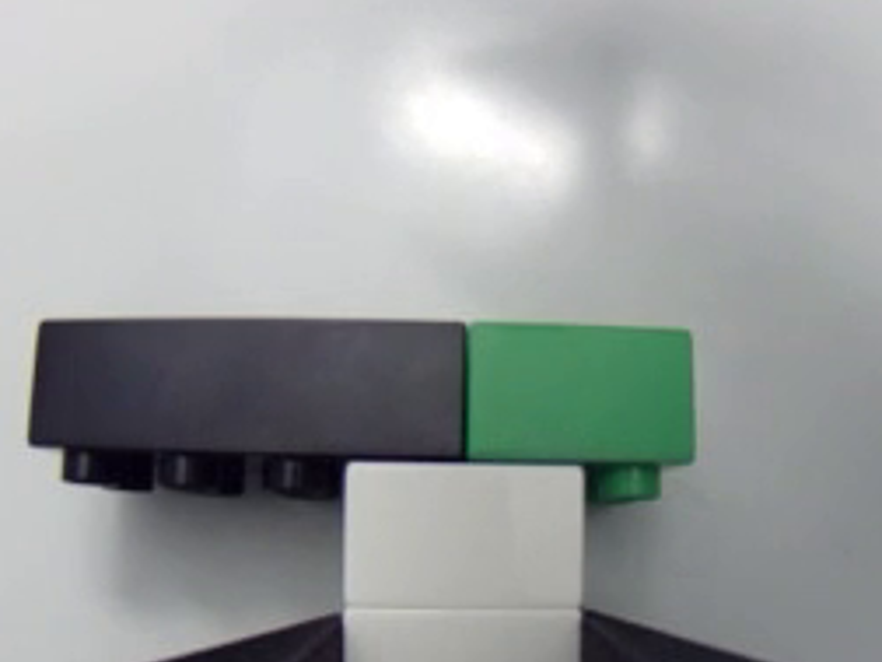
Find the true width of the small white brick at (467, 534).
1.9 cm
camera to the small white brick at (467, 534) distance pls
10.5 cm
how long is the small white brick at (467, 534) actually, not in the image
3.2 cm
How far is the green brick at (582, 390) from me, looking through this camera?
10.8 cm
